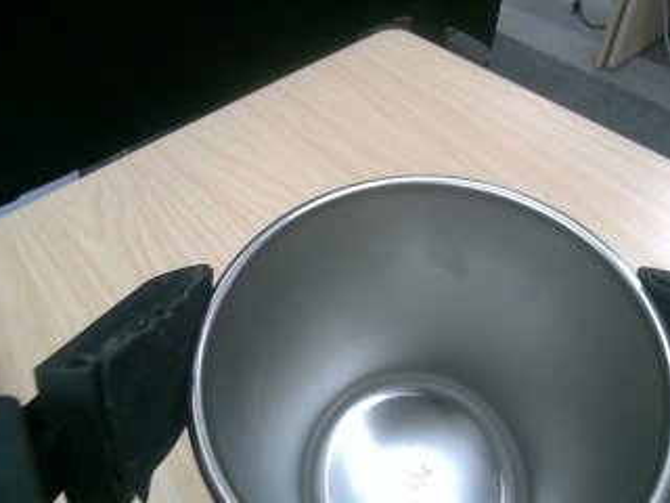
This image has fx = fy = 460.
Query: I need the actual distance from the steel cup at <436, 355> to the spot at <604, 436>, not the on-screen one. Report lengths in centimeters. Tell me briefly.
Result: That's roughly 4.0 cm.
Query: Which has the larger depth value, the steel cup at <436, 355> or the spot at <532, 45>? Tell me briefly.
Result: The more distant is the spot at <532, 45>.
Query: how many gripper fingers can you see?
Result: two
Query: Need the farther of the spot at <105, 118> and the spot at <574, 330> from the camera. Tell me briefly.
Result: The more distant is the spot at <105, 118>.
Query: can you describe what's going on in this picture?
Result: a gripper with dark fingers is positioned around an empty, shiny metal cup, seen from above. below it is a light wood-grain tabletop, with a very dark area behind it. some grey flooring shows in the top right corner.
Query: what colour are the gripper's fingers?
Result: they're black.
